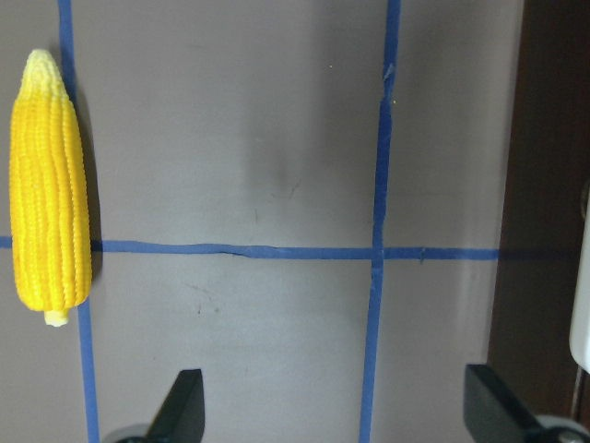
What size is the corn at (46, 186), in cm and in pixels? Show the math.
True span ≈ 20.2 cm
Endpoints: (38, 50), (56, 326)
Apparent span = √((56 - 38)² + (326 - 50)²) = 277 px
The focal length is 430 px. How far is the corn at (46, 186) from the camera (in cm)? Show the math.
Depth = focal length · true span / apparent span = 430 · 20.2 / 277 = 31.4 cm
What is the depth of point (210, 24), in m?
0.32
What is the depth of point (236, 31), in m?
0.32
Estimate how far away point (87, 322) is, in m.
0.36
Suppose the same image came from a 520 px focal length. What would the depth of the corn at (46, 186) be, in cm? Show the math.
Depth = focal length · true span / apparent span = 520 · 20.2 / 277 = 37.9 cm
